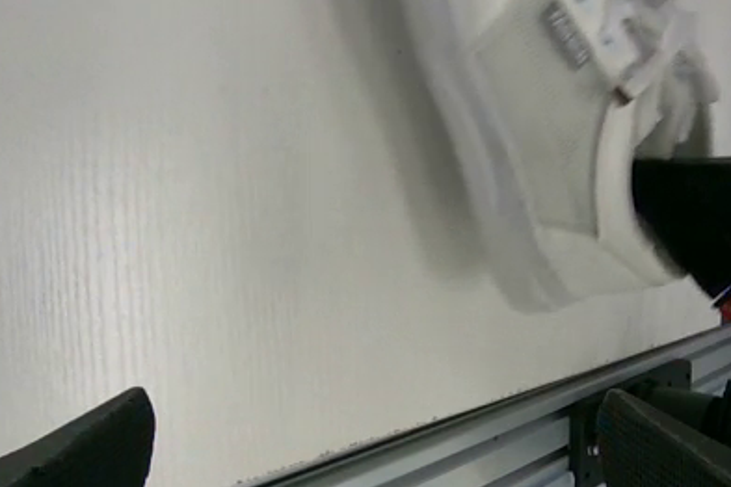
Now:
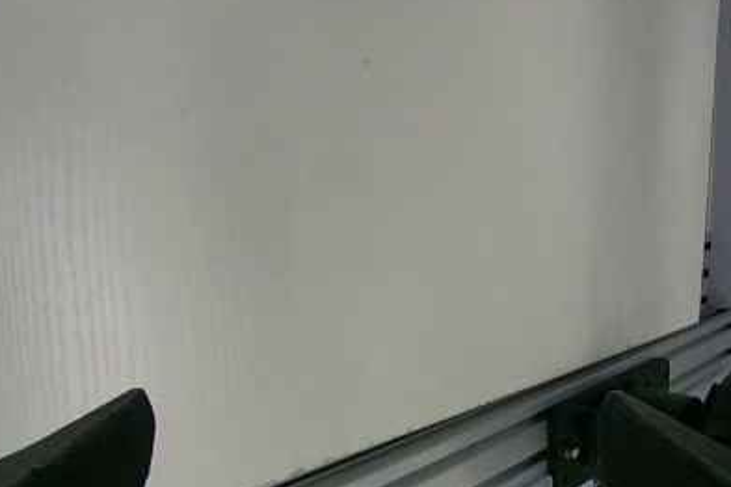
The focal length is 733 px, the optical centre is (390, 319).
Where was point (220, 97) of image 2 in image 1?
[256, 82]
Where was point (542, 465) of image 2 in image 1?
[564, 461]
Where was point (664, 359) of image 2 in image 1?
[686, 360]
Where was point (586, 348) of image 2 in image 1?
[609, 345]
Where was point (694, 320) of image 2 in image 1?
[717, 323]
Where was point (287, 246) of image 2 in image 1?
[318, 231]
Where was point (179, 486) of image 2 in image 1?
[208, 465]
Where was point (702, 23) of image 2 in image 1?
[728, 23]
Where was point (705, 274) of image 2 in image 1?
hidden
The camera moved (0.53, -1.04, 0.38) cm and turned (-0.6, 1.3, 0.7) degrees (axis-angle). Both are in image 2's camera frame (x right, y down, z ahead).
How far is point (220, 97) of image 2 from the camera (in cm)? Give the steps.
Match in image 1: (256, 82)
Lens distortion: small
Corrected for the turn = (256, 82) rotated by (0.6, -1.3, -0.7) degrees = (235, 74)
Disparity in y = 74 − 97 = -23 px
Pixels from centre = 74 − 319 = -245 px
Depth = (focal length × move down − pixels from centre × move ahead) ÷ disparity = (733 × (-1.04) − (-245) × 0.38) ÷ (-23) = (-762.32 − (-93.1)) ÷ (-23) = -669.22 ÷ (-23) = 29.1 cm
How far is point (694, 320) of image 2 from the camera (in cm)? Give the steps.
Match in image 1: (717, 323)
Lens distortion: small
Corrected for the turn = (717, 323) rotated by (0.6, -1.3, -0.7) degrees = (697, 311)
Disparity in y = 311 − 320 = -9 px, too small to triangulate
Estimated depth ≈ 73.4 cm
